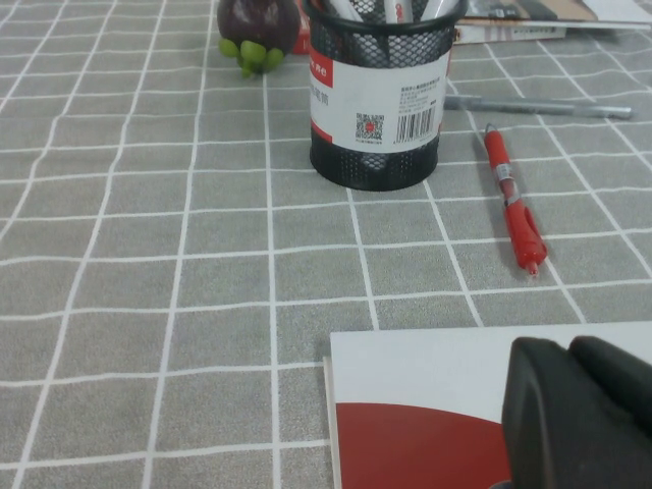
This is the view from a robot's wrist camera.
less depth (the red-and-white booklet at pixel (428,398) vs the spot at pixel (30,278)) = the red-and-white booklet at pixel (428,398)
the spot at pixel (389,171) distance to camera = 367 millimeters
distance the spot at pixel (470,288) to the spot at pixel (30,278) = 224 millimeters
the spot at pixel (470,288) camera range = 310 millimeters
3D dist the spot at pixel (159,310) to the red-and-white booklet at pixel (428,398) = 135 millimeters
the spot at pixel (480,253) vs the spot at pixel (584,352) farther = the spot at pixel (480,253)
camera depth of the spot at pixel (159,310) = 301 millimeters
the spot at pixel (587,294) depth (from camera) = 306 millimeters
